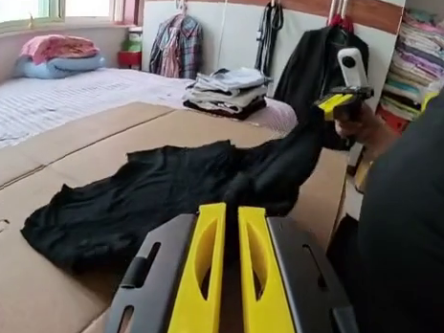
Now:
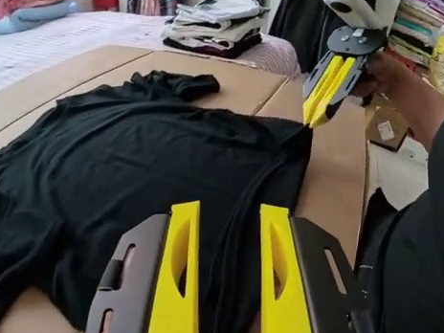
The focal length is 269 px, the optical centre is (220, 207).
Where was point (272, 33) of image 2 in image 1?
[276, 97]
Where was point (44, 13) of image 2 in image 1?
[77, 65]
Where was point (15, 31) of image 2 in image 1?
[51, 77]
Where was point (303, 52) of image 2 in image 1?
[303, 113]
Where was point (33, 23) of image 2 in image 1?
[67, 72]
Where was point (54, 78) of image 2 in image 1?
[94, 125]
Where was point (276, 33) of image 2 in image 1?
[279, 97]
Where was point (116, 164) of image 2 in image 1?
[154, 190]
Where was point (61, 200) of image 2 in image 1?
[114, 210]
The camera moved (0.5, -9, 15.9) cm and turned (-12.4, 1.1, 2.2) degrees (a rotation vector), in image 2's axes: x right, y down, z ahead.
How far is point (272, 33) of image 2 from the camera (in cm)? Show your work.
In image 1: (276, 97)
Lens distortion: too large to triangulate
Depth by eye: about 177.3 cm
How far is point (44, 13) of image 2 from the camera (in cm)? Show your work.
In image 1: (77, 65)
Lens distortion: too large to triangulate
Depth by eye: about 137.3 cm
